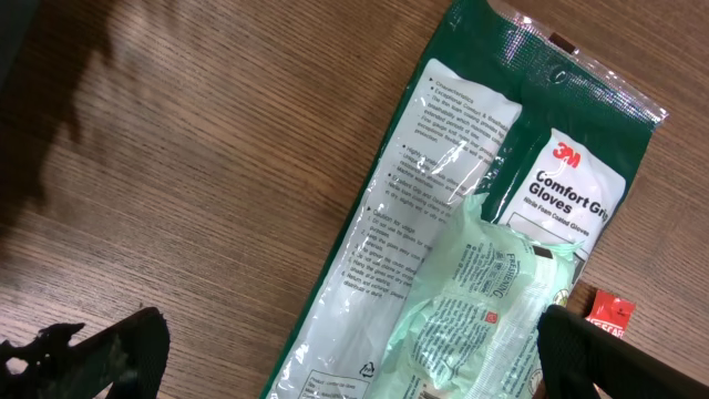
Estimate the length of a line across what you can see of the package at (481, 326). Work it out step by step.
True size ~ 5.5 cm
Opposite edges: (412, 288), (522, 349)
Size in pixels = sqrt((522 - 412)**2 + (349 - 288)**2) = 126 px
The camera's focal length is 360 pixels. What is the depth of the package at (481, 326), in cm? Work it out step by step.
Depth = focal length * true size / size in pixels = 360 * 5.5 / 126 = 15.7 cm
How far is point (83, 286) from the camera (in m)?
0.168
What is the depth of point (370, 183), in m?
0.179
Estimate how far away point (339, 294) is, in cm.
18.3
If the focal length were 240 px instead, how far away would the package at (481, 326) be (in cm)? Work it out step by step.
Depth = focal length * true size / size in pixels = 240 * 5.5 / 126 = 10.5 cm
